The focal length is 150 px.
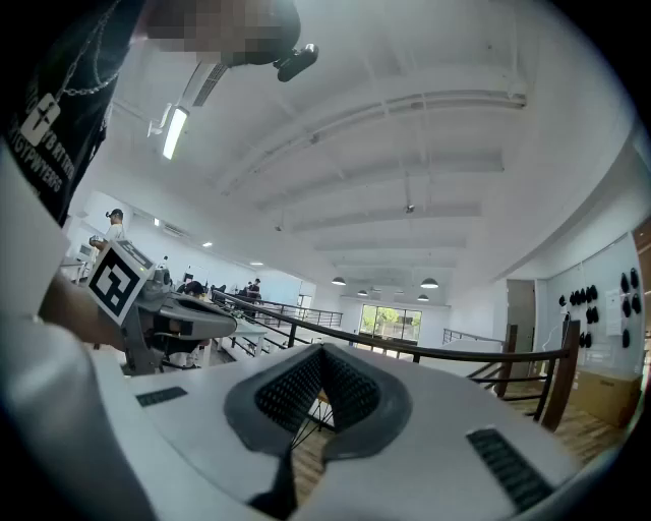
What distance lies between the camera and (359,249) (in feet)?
18.261

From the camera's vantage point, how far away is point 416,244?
4510mm

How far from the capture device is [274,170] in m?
2.788

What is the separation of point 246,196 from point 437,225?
521.9 centimetres

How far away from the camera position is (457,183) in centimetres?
217.9

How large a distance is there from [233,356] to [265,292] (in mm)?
3678

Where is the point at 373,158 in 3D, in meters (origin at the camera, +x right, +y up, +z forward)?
(0.832, 1.823, 2.231)

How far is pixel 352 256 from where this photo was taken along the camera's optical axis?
6.310m

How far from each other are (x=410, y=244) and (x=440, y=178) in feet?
8.689

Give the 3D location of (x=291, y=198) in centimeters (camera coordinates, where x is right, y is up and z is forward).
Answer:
(-82.8, 167.6, 362.4)

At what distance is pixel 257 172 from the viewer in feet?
8.499

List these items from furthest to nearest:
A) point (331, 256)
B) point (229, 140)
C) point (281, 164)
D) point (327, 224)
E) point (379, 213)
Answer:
point (331, 256) > point (327, 224) > point (379, 213) > point (281, 164) > point (229, 140)

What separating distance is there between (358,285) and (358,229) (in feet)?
8.482

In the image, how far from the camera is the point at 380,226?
426.4 centimetres

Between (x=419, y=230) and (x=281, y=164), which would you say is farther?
(x=419, y=230)

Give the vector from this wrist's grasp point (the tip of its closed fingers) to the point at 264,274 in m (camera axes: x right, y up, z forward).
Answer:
(-2.367, -0.277, 5.802)

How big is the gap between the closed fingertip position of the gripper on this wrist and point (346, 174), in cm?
323.0

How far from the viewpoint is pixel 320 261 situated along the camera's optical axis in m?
6.261

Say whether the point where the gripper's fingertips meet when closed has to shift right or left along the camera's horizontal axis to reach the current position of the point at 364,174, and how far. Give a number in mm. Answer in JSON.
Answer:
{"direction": "right", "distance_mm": 767}

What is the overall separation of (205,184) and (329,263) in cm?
502.8

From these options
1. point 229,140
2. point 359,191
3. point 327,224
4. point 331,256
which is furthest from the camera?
point 331,256

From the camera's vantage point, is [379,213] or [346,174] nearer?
[346,174]

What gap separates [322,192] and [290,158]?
3.407 ft

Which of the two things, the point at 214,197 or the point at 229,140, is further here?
the point at 214,197

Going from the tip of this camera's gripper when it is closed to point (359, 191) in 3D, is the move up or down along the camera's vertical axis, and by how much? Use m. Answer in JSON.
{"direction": "up", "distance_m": 1.673}

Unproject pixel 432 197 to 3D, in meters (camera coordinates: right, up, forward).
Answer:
(2.330, 1.468, 2.764)

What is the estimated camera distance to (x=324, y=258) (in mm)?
6376
